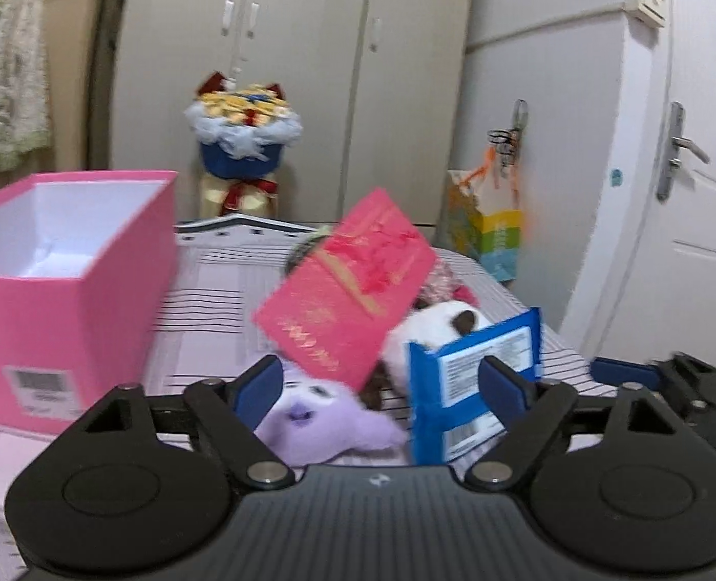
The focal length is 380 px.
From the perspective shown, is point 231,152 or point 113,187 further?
point 231,152

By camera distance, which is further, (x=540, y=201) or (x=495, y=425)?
(x=540, y=201)

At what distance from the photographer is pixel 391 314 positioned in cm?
29.2

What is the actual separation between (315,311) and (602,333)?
76.8 cm

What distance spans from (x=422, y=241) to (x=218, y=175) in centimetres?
61.0

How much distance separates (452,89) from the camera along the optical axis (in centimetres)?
106.1

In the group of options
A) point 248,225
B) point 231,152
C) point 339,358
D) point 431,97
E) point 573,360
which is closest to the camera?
point 339,358

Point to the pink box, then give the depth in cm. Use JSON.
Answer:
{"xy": [61, 284], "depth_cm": 13.7}

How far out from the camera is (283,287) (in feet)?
0.80

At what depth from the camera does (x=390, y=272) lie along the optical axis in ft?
1.00

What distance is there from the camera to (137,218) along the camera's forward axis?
23.3 cm

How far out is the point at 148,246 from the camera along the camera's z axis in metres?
0.27

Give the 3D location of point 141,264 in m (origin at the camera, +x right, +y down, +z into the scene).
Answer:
(-0.163, -0.017, 0.253)

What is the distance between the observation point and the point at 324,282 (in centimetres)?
26.5

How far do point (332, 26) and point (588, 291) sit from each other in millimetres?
945

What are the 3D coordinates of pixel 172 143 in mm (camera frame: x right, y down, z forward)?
(-513, -395, 905)

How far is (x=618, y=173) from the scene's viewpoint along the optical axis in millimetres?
580

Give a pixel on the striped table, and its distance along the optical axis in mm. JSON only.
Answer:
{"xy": [209, 315], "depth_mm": 334}

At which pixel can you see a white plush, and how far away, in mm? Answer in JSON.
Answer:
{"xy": [437, 322], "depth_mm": 246}

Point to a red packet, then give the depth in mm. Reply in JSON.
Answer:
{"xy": [353, 294], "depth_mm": 276}

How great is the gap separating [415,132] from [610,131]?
25.43 inches
